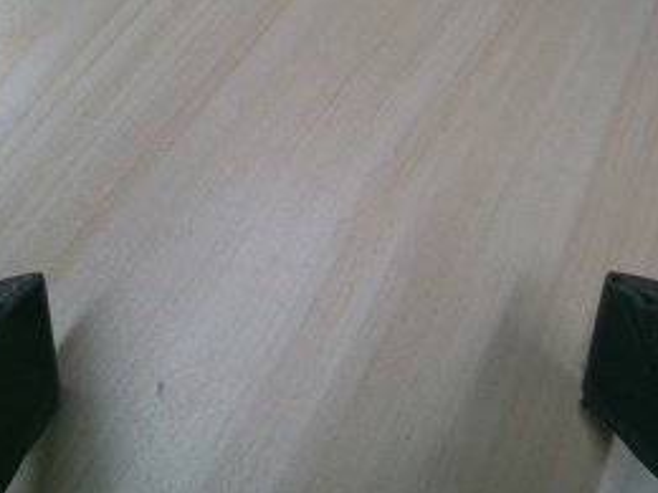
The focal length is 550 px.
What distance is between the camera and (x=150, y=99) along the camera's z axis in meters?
0.13

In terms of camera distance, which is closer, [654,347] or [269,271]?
[654,347]

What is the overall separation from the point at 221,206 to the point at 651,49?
11.6 cm

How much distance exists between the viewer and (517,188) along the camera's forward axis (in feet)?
0.41

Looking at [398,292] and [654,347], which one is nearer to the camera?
[654,347]

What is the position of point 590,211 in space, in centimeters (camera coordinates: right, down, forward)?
(5.5, -0.7, 12.3)

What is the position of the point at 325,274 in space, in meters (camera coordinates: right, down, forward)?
(-0.001, 0.006, 0.110)

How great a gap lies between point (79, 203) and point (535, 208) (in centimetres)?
9.7

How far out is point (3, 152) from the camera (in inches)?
4.53

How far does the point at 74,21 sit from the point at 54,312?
8.0 centimetres

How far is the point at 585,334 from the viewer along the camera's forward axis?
110mm

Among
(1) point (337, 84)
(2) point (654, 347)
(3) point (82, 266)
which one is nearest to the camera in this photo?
(2) point (654, 347)

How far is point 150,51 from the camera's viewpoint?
133 mm

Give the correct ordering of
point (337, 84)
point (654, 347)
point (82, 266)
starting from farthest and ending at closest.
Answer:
point (337, 84)
point (82, 266)
point (654, 347)

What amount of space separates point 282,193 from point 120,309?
0.135 feet

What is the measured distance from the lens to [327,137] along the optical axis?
12.6 centimetres

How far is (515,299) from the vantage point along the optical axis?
0.11 m

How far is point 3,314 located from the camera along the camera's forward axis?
0.230ft

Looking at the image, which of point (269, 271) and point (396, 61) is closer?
point (269, 271)

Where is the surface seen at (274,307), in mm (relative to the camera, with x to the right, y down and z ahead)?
(-11, 12, 106)

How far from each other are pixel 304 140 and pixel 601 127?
69 mm

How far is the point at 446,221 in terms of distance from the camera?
0.390ft

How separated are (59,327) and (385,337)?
0.203ft
